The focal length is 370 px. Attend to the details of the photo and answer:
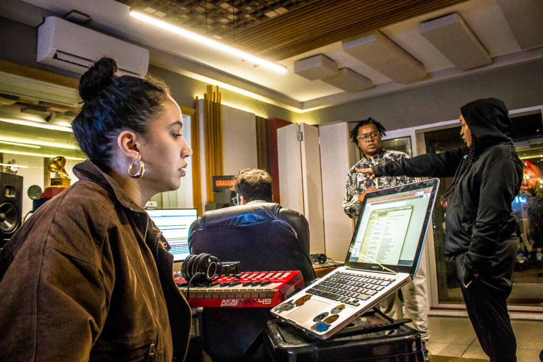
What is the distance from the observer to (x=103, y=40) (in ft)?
11.1

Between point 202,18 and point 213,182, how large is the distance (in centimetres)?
162

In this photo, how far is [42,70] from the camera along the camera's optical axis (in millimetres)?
3217

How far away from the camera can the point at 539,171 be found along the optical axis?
4.49 metres

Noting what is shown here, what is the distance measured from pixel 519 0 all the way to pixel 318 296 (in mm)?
3672

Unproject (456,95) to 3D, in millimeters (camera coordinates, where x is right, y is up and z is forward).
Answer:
(2475, 1144, 4945)

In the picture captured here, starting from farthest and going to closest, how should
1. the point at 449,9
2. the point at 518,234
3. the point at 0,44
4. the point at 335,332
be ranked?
1. the point at 449,9
2. the point at 0,44
3. the point at 518,234
4. the point at 335,332

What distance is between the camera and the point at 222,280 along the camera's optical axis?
133cm

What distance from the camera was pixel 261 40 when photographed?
3941 mm

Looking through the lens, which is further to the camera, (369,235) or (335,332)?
(369,235)

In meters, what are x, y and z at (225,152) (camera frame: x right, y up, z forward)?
(-0.59, 0.36, 4.76)

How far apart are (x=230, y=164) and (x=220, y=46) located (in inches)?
65.2

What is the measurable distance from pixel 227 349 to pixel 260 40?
3.20 meters

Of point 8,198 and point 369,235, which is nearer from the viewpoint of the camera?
point 369,235

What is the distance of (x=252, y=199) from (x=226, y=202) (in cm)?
152

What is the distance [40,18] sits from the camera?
3135mm

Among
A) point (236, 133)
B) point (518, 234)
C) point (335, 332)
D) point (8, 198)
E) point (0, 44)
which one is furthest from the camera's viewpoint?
point (236, 133)

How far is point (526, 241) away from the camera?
4504mm

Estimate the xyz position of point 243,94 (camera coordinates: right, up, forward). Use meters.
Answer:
(-0.40, 1.26, 5.37)

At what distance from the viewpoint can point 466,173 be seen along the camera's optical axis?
6.46 feet

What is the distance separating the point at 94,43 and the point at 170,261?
3.06 meters

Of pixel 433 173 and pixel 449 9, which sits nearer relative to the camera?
pixel 433 173

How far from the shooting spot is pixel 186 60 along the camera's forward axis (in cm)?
441
